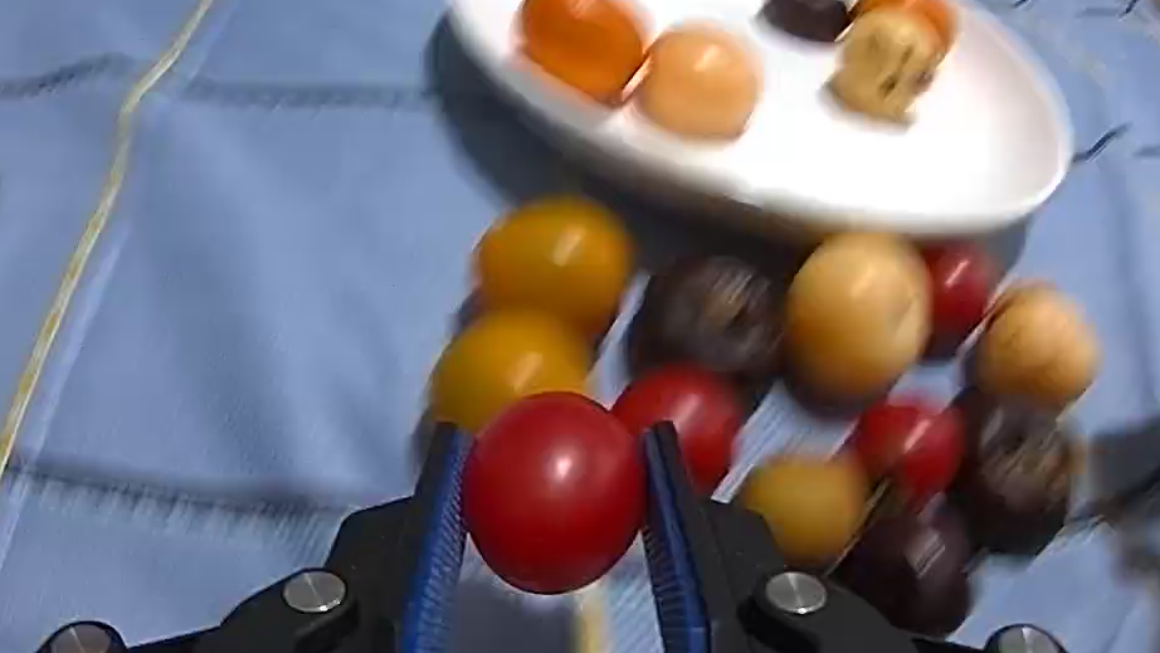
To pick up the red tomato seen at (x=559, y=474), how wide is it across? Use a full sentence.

The real width of the red tomato seen at (x=559, y=474) is roughly 2.8 cm.

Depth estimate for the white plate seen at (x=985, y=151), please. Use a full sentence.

Along the camera's viewing axis, the white plate seen at (x=985, y=151) is 27.9 cm out.

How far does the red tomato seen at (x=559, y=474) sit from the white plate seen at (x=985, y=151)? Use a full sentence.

The distance from the white plate seen at (x=985, y=151) to the red tomato seen at (x=559, y=474) is 25.9 cm.

